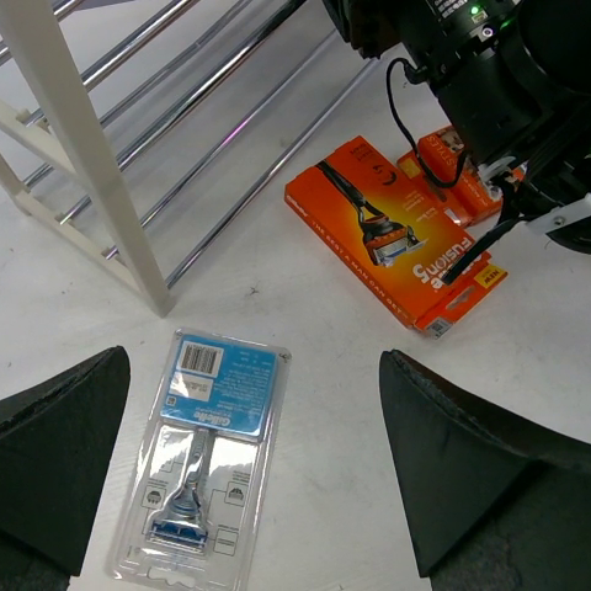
Query: Find: distance between gripper tips and the orange pack at 385,228. Round it. Spell it out.
Result: thirteen inches
Query: Relative to my gripper, is the white shelf leg at 26,24 on the left or the right?
Result: left
Query: Along the approach direction, how far is the white shelf leg at 26,24 past the fingertips? Round it. Spell it out.
Result: four inches
